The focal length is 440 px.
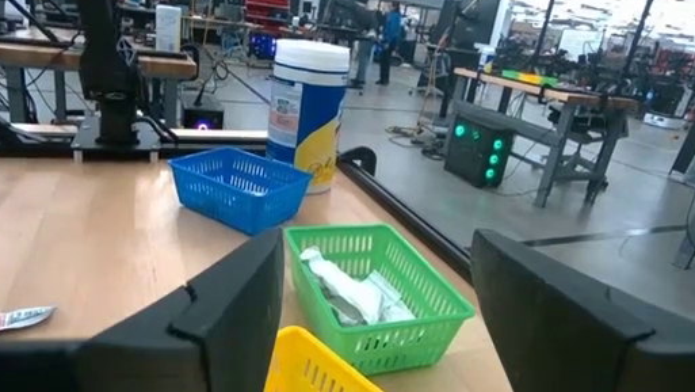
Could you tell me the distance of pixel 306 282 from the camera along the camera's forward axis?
1.251ft

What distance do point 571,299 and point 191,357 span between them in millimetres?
56

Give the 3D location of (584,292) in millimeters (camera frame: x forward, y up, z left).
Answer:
(72, -15, -38)

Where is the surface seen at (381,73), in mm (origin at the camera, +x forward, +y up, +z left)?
(4452, 1241, -337)

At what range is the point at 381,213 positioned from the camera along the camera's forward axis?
653mm

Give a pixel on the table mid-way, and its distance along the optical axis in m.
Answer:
[60,255], 0.426 m

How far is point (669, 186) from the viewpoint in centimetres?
380.7

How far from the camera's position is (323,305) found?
336 mm

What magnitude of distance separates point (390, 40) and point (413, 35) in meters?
0.262

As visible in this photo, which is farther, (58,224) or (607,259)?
(607,259)

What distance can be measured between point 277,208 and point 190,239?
0.106m

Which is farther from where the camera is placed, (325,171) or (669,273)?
(669,273)

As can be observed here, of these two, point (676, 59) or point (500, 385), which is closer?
point (500, 385)

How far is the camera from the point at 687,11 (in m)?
3.949

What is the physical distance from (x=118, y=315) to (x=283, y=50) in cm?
39.8

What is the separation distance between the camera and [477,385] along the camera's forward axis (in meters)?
0.370

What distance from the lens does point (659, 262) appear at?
241.9cm

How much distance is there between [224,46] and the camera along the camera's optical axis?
385.9 cm
